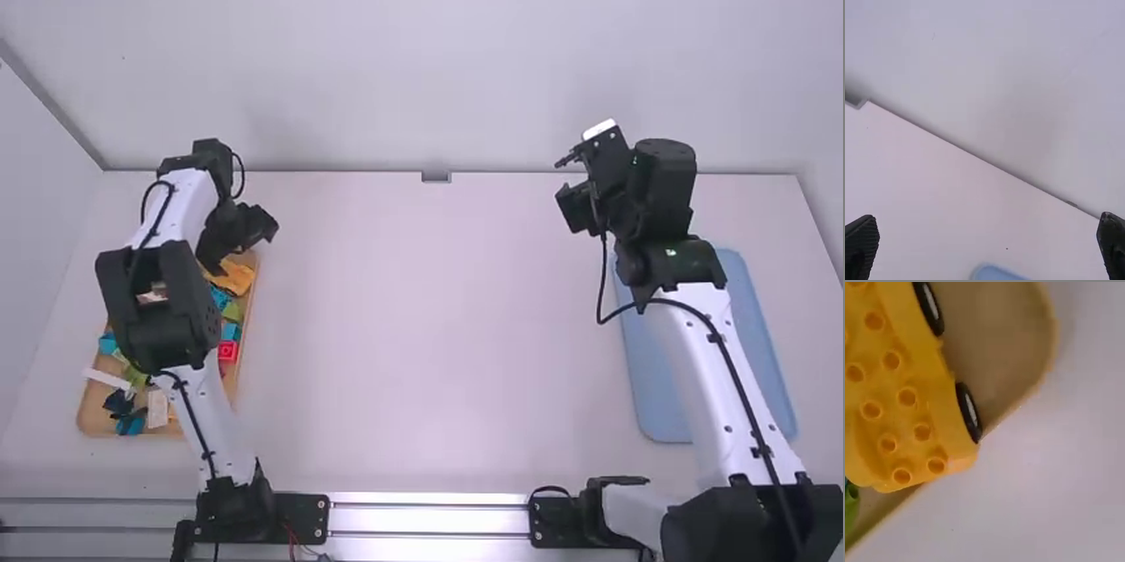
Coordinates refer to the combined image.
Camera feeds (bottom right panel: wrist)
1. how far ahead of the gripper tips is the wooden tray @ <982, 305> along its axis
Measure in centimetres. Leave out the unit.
7.9
